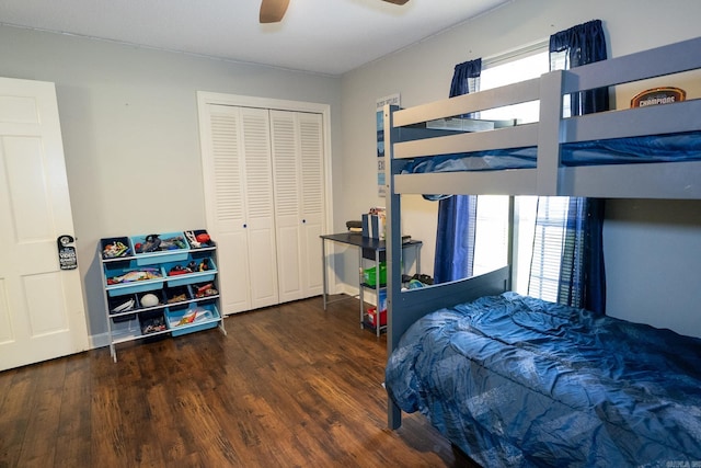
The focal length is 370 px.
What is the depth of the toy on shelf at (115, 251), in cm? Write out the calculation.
Edges: (101, 253), (130, 249)
Actual span ≈ 23.7 cm
Span in pixels = √((130 - 101)² + (253 - 249)²) = 29 px
Depth = focal length × actual span / span in pixels = 370 × 23.7 / 29 = 302.4 cm
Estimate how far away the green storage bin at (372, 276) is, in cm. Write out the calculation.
Edges: (382, 262), (382, 286)
Actual span ≈ 22.7 cm
Span in pixels = 286 - 262 = 24 px
Depth = focal length × actual span / span in pixels = 370 × 22.7 / 24 = 350.0 cm
